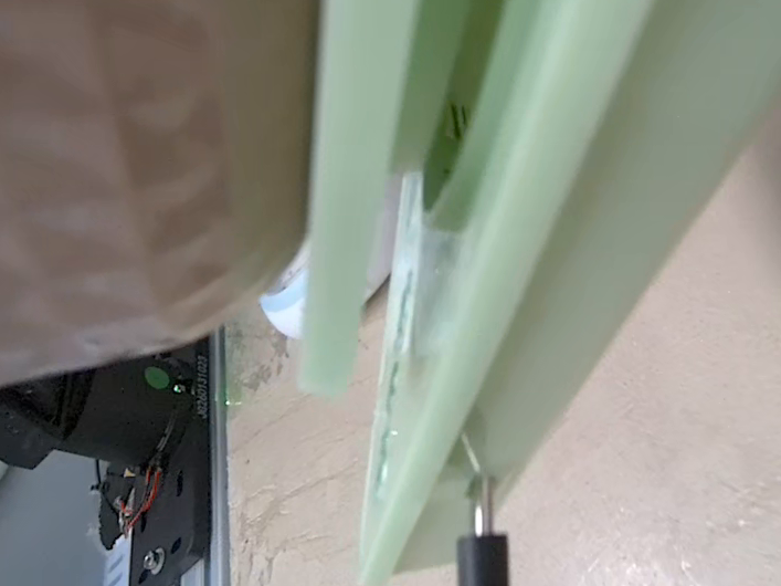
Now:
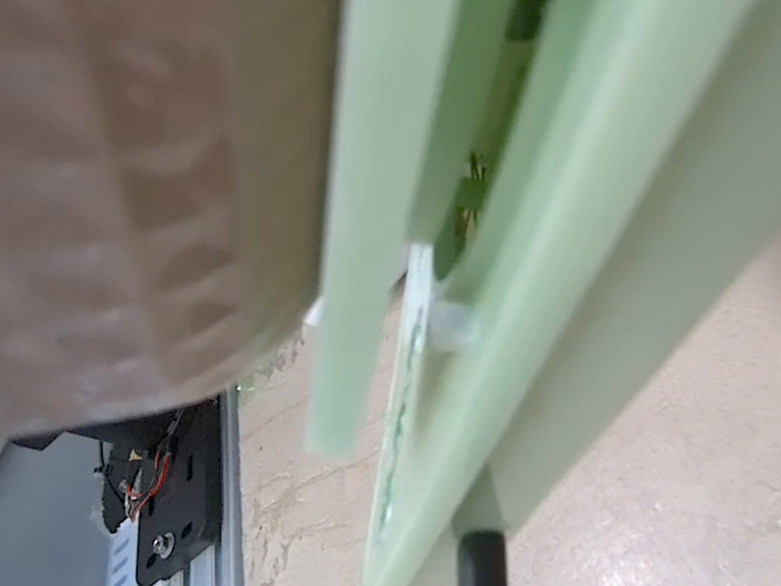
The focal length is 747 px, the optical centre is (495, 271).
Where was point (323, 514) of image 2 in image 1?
[305, 526]
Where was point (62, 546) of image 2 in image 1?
[60, 565]
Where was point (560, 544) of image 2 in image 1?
[530, 550]
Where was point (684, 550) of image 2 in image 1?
[648, 553]
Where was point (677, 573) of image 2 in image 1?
[642, 577]
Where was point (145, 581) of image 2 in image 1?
out of view
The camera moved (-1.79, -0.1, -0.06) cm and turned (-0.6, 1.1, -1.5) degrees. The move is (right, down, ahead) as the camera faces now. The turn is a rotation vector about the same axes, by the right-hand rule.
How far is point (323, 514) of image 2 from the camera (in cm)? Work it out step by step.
Match in image 1: (305, 526)
Lens distortion: small, but non-square pixels can throw off triangulation
Depth by eye ≈ 35.4 cm
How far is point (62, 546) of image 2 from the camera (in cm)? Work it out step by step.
Match in image 1: (60, 565)
Lens distortion: small, but non-square pixels can throw off triangulation
Depth by eye ≈ 52.9 cm
